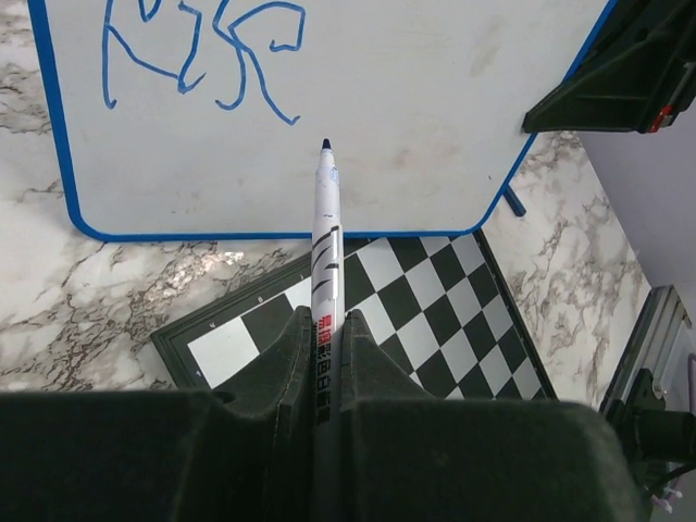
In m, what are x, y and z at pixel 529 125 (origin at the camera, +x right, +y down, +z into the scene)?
(0.124, -0.098, 0.295)

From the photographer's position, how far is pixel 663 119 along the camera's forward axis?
0.29 meters

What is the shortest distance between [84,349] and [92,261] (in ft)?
0.17

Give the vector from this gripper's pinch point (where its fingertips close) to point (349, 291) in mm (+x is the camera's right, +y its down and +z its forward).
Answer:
(5, 1, 172)

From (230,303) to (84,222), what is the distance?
0.09 m

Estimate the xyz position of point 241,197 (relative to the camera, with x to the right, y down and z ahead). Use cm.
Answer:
(-6.7, -4.2, 26.0)

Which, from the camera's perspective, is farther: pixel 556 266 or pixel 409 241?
pixel 556 266

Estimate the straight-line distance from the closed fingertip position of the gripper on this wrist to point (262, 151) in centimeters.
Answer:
13.5

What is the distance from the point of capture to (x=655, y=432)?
530 mm

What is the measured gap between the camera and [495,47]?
25.0 cm

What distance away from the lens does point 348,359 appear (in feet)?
0.31

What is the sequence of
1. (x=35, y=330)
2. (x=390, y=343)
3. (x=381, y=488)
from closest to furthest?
(x=381, y=488) < (x=35, y=330) < (x=390, y=343)

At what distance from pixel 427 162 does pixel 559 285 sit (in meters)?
0.34

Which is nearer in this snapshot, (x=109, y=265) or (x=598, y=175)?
(x=109, y=265)

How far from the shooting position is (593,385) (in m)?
0.54

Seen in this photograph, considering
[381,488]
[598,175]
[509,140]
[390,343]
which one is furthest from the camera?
[598,175]

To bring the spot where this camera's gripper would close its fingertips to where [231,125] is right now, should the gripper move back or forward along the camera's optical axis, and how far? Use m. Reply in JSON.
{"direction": "forward", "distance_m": 0.078}

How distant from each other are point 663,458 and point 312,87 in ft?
1.99

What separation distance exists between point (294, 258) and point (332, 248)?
0.20 metres

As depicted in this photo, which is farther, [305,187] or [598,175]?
[598,175]

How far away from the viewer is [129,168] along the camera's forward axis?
0.22m

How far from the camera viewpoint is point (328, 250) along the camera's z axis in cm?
13.2

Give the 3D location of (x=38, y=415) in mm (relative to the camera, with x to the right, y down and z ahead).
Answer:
(-25, 12, 34)

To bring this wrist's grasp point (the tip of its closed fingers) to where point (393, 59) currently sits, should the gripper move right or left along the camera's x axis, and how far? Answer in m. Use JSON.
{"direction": "right", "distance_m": 0.030}

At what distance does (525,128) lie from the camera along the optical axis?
0.30 meters

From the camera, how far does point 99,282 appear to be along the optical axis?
245 millimetres

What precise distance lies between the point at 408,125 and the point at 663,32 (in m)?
0.16
